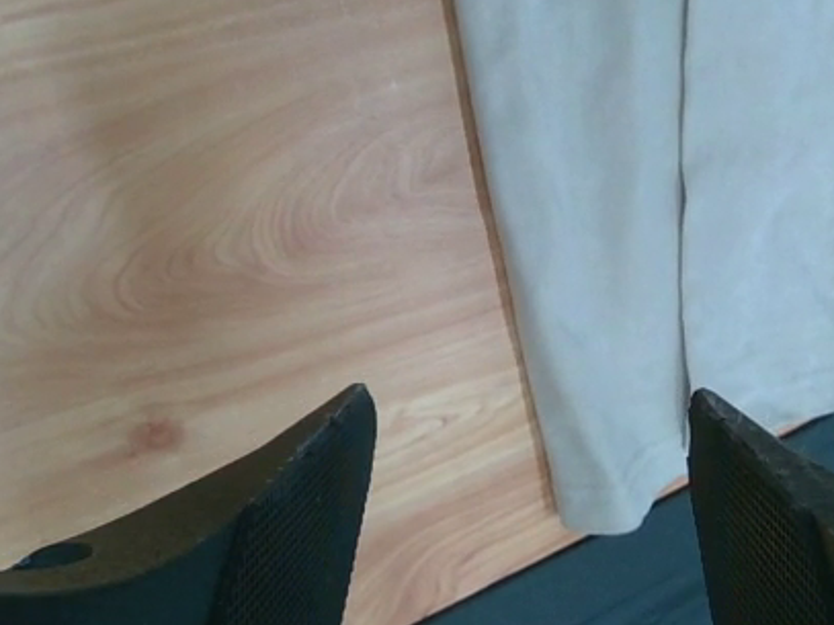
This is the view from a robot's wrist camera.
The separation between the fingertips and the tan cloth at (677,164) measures 20.1 centimeters.
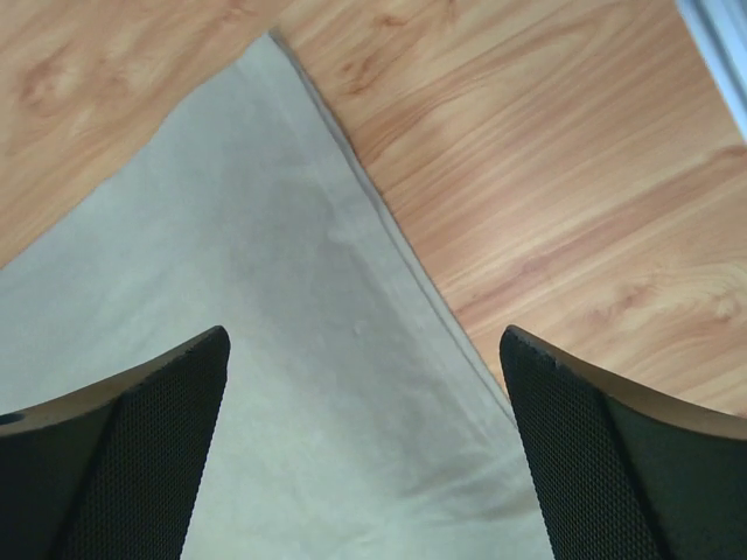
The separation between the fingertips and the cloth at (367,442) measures 23.1 centimeters.
